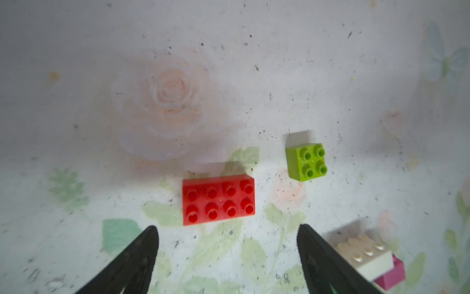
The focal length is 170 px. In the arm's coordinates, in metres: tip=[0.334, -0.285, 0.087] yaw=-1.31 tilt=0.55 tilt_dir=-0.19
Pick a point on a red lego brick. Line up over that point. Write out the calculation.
Red lego brick: at (219, 198)
Going straight down, the gripper lands at: (216, 206)
Gap right in the picture ≈ 0.003 m
Gap up in the picture ≈ 0.006 m
Picture right, in the arm's axes = (cos(yaw), sin(yaw)) = (cos(-1.31), sin(-1.31)) = (0.258, -0.966)
Picture up, in the arm's axes = (-sin(yaw), cos(yaw)) = (0.966, 0.258)
Move = gap right * picture right + gap up * picture up = 0.003 * (0.258, -0.966) + 0.006 * (0.966, 0.258) = (0.007, -0.001) m
Goal = tip + move = (0.334, -0.285) + (0.007, -0.001) = (0.341, -0.286) m
Length of the move = sqrt(0.007^2 + (-0.001)^2) = 0.007 m
Already lined up (within 0.02 m)? 0.007 < 0.02, so yes
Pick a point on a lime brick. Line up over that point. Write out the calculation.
Lime brick: at (307, 167)
Going straight down, the gripper lands at: (216, 206)
Gap right in the picture ≈ 0.091 m
Gap up in the picture ≈ 0.028 m
Picture right, in the arm's axes = (cos(yaw), sin(yaw)) = (cos(-1.31), sin(-1.31)) = (0.258, -0.966)
Picture up, in the arm's axes = (-sin(yaw), cos(yaw)) = (0.966, 0.258)
Move = gap right * picture right + gap up * picture up = 0.091 * (0.258, -0.966) + 0.028 * (0.966, 0.258) = (0.051, -0.081) m
Goal = tip + move = (0.334, -0.285) + (0.051, -0.081) = (0.385, -0.366) m
Length of the move = sqrt(0.051^2 + (-0.081)^2) = 0.096 m
Already lined up (within 0.02 m)? 0.096 >= 0.02, so no
